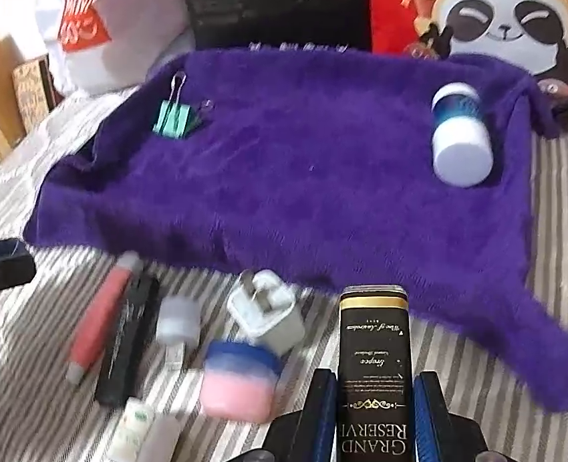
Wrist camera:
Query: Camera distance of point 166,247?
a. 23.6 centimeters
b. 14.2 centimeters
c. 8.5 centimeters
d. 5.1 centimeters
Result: a. 23.6 centimeters
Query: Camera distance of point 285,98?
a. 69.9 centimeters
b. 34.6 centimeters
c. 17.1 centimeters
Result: b. 34.6 centimeters
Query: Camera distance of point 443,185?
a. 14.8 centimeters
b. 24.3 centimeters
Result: b. 24.3 centimeters
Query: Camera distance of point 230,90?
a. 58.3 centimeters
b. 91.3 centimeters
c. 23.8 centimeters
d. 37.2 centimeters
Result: d. 37.2 centimeters
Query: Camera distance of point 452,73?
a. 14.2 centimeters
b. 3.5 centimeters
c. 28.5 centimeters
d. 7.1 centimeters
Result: c. 28.5 centimeters
